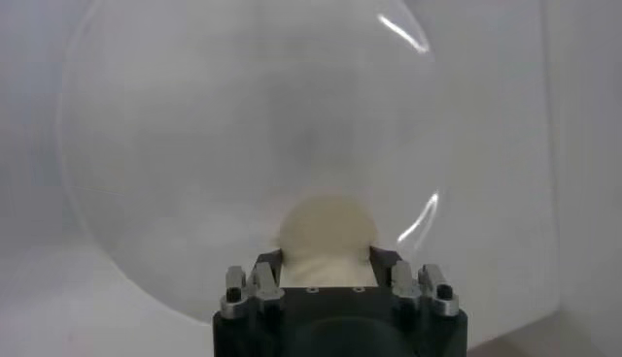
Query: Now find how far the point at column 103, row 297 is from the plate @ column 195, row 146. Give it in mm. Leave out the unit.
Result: 135
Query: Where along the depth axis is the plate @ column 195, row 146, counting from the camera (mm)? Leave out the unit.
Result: 254
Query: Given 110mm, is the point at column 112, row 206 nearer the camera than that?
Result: No.
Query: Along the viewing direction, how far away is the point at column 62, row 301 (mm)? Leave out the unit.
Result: 236
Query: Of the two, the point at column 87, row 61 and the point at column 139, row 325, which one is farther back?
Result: point at column 139, row 325
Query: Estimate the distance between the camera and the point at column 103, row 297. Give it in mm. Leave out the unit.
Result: 243
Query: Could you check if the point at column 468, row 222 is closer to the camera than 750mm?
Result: Yes.
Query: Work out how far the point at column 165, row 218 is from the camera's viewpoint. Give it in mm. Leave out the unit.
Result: 251
